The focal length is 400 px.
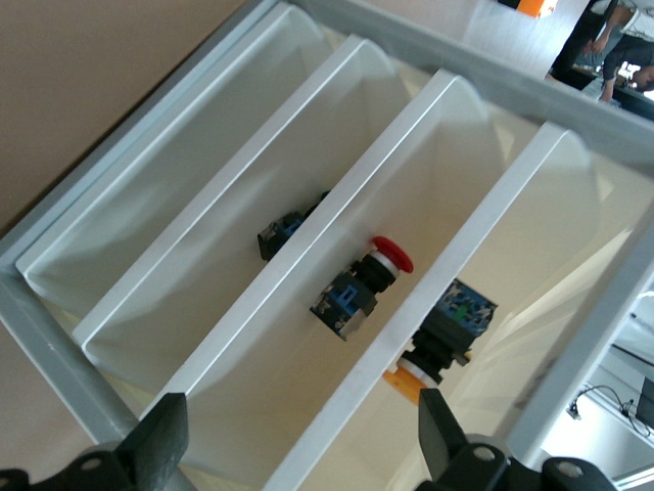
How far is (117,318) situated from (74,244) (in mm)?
67

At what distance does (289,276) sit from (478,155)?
0.509ft

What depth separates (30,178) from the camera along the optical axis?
0.238 metres

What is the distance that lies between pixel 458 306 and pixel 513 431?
0.331 ft

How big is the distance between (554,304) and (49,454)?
459 mm

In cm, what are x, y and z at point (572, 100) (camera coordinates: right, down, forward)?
(12.5, -7.7, 20.2)

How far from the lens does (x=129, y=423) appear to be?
19.0 cm

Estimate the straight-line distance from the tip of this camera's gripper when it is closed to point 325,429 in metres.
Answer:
0.023

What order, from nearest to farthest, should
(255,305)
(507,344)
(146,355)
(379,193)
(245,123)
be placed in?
1. (255,305)
2. (379,193)
3. (146,355)
4. (245,123)
5. (507,344)

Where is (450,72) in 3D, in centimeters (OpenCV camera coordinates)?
(7.1, -10.5, 23.2)

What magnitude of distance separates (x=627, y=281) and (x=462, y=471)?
0.130 meters

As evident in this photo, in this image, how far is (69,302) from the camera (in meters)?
0.252

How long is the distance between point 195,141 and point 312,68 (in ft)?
0.339

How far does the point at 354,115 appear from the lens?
29.5 centimetres

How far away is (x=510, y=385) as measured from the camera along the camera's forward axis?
20.6cm

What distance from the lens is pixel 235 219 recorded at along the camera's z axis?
26.5 centimetres

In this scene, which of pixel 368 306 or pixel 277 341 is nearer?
pixel 277 341

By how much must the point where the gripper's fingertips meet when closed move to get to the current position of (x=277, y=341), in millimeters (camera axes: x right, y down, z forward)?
(-24, -2, 97)

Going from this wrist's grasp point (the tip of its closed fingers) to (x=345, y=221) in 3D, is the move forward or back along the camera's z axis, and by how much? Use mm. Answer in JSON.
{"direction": "forward", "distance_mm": 61}

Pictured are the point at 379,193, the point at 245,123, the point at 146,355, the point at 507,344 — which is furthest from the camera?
the point at 507,344

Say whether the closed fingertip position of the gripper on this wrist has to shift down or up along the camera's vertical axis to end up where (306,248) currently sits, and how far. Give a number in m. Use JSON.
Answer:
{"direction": "up", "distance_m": 0.063}

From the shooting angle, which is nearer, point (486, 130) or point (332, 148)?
point (486, 130)

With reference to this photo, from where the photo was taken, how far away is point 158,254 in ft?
0.746

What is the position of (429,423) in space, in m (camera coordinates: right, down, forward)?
(0.033, 0.058, 0.131)

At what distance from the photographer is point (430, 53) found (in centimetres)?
23.2

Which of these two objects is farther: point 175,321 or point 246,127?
point 246,127

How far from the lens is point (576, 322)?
0.571 feet
